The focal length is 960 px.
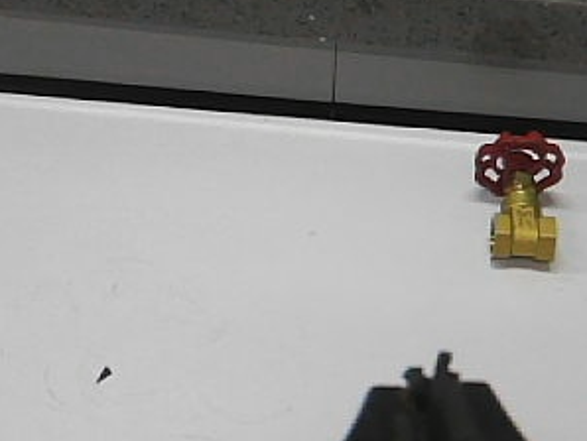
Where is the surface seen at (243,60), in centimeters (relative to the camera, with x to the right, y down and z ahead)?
(-3.0, -10.0, 61.0)

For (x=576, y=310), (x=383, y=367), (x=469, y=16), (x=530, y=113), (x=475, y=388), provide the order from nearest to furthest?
1. (x=475, y=388)
2. (x=383, y=367)
3. (x=576, y=310)
4. (x=469, y=16)
5. (x=530, y=113)

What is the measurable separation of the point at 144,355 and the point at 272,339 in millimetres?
59

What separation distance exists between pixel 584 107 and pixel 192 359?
11.87 inches

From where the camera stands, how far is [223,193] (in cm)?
56.3

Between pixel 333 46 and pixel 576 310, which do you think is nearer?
pixel 576 310

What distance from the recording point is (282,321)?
0.480 m

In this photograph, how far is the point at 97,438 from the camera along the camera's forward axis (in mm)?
423

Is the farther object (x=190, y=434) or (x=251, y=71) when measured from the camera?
(x=251, y=71)

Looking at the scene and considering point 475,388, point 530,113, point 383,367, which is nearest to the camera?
point 475,388

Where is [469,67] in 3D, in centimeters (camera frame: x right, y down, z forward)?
(10.9, -9.5, 59.1)

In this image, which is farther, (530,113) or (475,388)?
(530,113)

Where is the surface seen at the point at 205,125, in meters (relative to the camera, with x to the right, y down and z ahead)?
(-0.054, -0.060, 0.620)

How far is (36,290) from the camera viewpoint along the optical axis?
498 millimetres

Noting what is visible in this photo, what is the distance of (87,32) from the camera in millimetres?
612

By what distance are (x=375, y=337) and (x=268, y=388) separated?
60 mm

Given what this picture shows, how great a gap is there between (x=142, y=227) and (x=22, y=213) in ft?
0.212

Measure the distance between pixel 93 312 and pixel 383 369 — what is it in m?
0.143

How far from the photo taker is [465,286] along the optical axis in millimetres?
499

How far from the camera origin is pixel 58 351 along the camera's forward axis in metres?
0.465

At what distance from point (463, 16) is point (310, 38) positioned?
0.095 m

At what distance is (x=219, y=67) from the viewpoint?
0.617 meters

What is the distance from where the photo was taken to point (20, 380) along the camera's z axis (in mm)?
450
